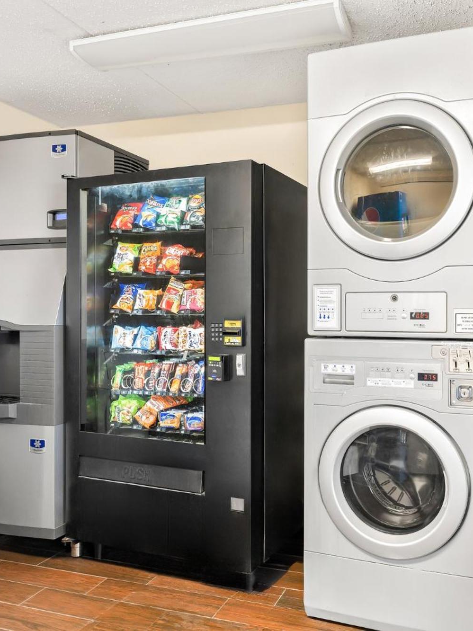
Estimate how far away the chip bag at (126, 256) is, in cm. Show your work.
Endpoints: (130, 243), (120, 273)
True size ≈ 15.3 cm
Apparent size = √((130 - 120)² + (273 - 243)²) = 32 px
Focal length ≈ 540 px
Depth = focal length × true size / apparent size = 540 × 15.3 / 32 = 258.2 cm
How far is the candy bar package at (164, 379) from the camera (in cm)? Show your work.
Endpoints: (168, 360), (160, 394)
True size ≈ 16.6 cm
Apparent size = √((168 - 160)² + (394 - 360)²) = 35 px
Depth = focal length × true size / apparent size = 540 × 16.6 / 35 = 256.1 cm
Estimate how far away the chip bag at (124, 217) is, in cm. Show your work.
Endpoints: (110, 228), (143, 203)
True size ≈ 19.8 cm
Apparent size = √((143 - 110)² + (228 - 203)²) = 41 px
Depth = focal length × true size / apparent size = 540 × 19.8 / 41 = 260.8 cm
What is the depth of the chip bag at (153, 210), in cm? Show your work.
Endpoints: (157, 195), (144, 228)
True size ≈ 16.4 cm
Apparent size = √((157 - 144)² + (228 - 195)²) = 35 px
Depth = focal length × true size / apparent size = 540 × 16.4 / 35 = 253.0 cm
